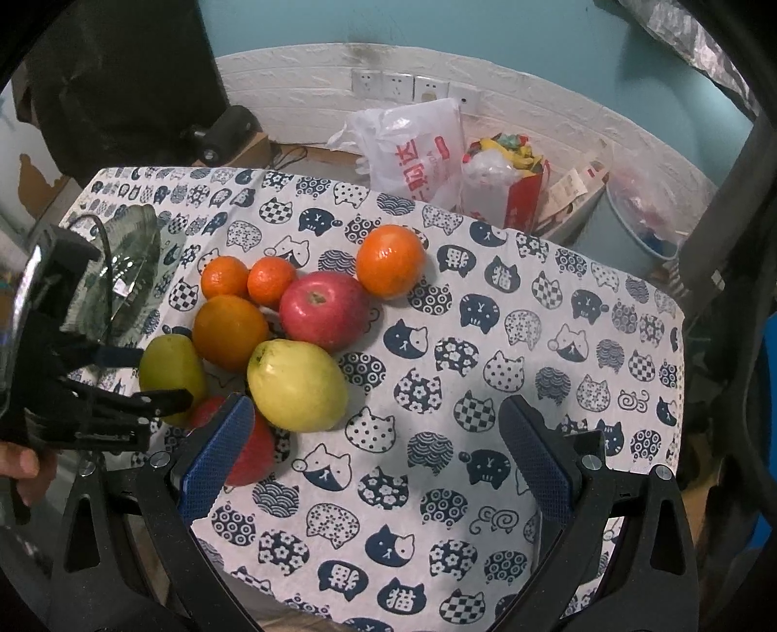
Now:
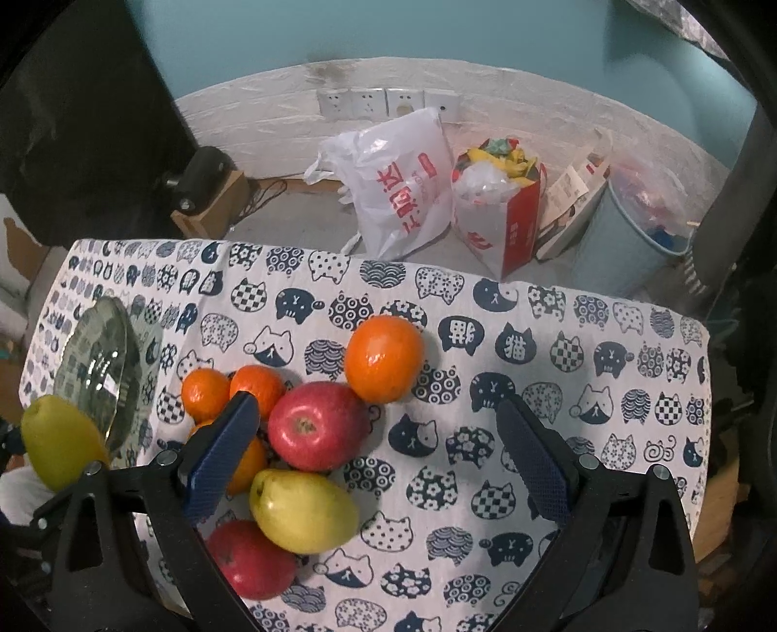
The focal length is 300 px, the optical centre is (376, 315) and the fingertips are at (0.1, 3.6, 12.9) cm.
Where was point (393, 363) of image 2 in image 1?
[399, 256]
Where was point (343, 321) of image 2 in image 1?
[356, 238]
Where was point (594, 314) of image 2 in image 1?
[573, 265]
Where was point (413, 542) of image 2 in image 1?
[395, 444]
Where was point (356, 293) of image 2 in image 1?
[371, 217]
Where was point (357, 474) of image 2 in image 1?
[350, 369]
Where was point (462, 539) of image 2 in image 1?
[443, 447]
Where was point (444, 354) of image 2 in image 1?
[440, 274]
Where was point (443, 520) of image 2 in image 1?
[426, 424]
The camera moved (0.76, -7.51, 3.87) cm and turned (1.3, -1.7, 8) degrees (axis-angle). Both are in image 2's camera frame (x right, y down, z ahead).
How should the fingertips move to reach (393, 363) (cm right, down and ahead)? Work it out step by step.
Match in image 1: (399, 256)
Lens distortion: small
With the camera's turn undone = (399, 256) rotated by (-1.3, 1.7, -8) degrees = (400, 260)
Parallax in y = 260 - 363 = -103 px
Pixels from centre = 260 - 315 = -55 px
Depth = (focal length · move down - pixels from centre · move ahead) / parallax = (300 · (-7.51) - (-55) · 3.87) / (-103) = (-2253 - (-212.85)) / (-103) = -2040.15 / (-103) = 19.8 cm
Right of the camera = (x - centre x) · depth / focal length = (393 - 376) · 19.8 / 300 = 1.1 cm
Down from the camera = (y - centre y) · depth / focal length = (363 - 315) · 19.8 / 300 = 3.2 cm
Offset = (right, down, depth) - fingertips = (1.1, 3.2, 19.8) - (0.1, 3.6, 12.9) = (1.0, -0.4, 6.9) cm
Would closing now pinch that exact spot? no
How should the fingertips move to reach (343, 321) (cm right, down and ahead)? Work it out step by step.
Match in image 1: (356, 238)
Lens distortion: small
With the camera's turn undone = (356, 238) rotated by (-1.3, 1.7, -8) degrees = (355, 248)
Parallax in y = 248 - 321 = -73 px
Pixels from centre = 248 - 315 = -67 px
Depth = (focal length · move down - pixels from centre · move ahead) / parallax = (300 · (-7.51) - (-67) · 3.87) / (-73) = (-2253 - (-259.29)) / (-73) = -1993.71 / (-73) = 27.3 cm
Right of the camera = (x - centre x) · depth / focal length = (343 - 376) · 27.3 / 300 = -3.0 cm
Down from the camera = (y - centre y) · depth / focal length = (321 - 315) · 27.3 / 300 = 0.5 cm
Offset = (right, down, depth) - fingertips = (-3.0, 0.5, 27.3) - (0.1, 3.6, 12.9) = (-3.1, -3.1, 14.4) cm
Would closing now pinch that exact spot? no
